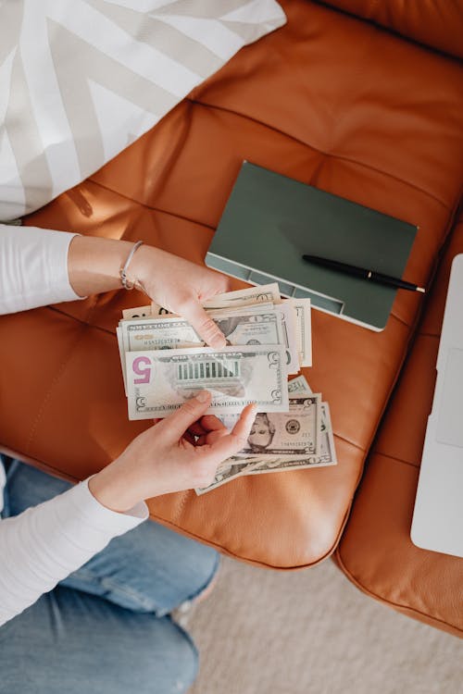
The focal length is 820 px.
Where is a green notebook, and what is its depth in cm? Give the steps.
Pixel: (313, 230)
Edge pixels: (224, 212), (400, 277)
Span in pixels = sqrt((400 - 224)**2 + (277 - 212)**2) = 188 px
True span ~ 19.6 cm
Distance from the camera = focal length * true span / span in pixels = 820 * 19.6 / 188 = 85.5 cm
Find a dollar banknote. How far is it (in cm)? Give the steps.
Pixel: (190, 338)
Edge pixels: (123, 336), (282, 327)
Span in pixels = sqrt((282 - 123)**2 + (336 - 327)**2) = 159 px
True span ~ 16.2 cm
Distance from the camera = focal length * true span / span in pixels = 820 * 16.2 / 159 = 83.5 cm
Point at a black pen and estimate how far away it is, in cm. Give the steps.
Pixel: (363, 273)
Edge pixels: (302, 256), (425, 290)
Span in pixels = sqrt((425 - 302)**2 + (290 - 256)**2) = 128 px
True span ~ 13.1 cm
Distance from the camera = focal length * true span / span in pixels = 820 * 13.1 / 128 = 83.9 cm
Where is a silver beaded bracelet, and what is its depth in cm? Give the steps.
Pixel: (126, 266)
Edge pixels: (124, 288), (137, 241)
Span in pixels = sqrt((137 - 124)**2 + (288 - 241)**2) = 49 px
True span ~ 4.9 cm
Distance from the camera = focal length * true span / span in pixels = 820 * 4.9 / 49 = 82.0 cm
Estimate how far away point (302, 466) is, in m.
0.827
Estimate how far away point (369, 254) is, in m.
0.852
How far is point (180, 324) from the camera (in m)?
0.825
